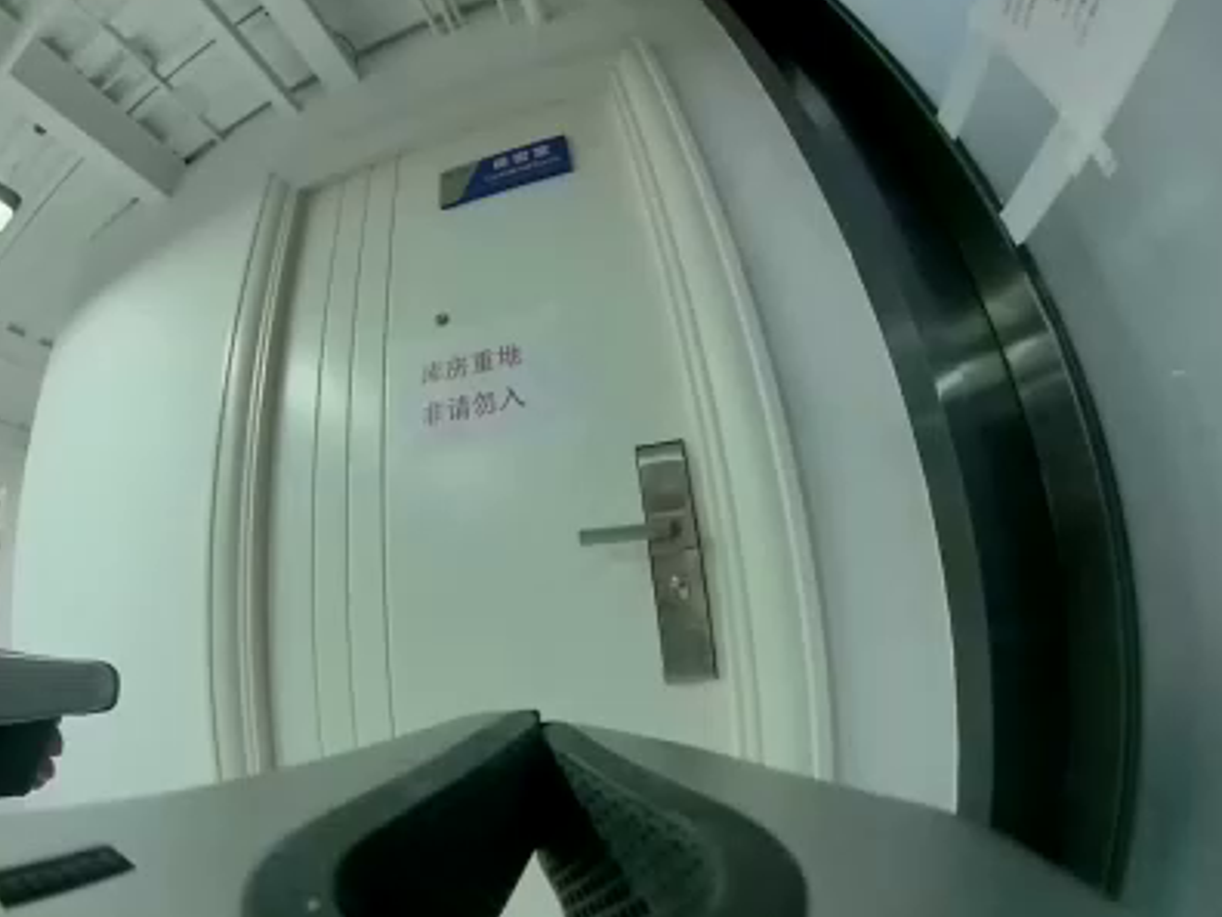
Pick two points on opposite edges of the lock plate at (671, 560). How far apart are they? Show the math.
True size ≈ 33.6 cm
Edges: (659, 442), (693, 681)
Apparent size = √((693 - 659)² + (681 - 442)²) = 241 px
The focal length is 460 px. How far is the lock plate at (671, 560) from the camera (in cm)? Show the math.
Distance from the camera = focal length · true size / apparent size = 460 · 33.6 / 241 = 64.1 cm
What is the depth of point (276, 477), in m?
0.860
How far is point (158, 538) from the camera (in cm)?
87.7
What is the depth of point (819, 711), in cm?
48.9
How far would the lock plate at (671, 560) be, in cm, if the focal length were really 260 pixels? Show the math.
Distance from the camera = focal length · true size / apparent size = 260 · 33.6 / 241 = 36.2 cm
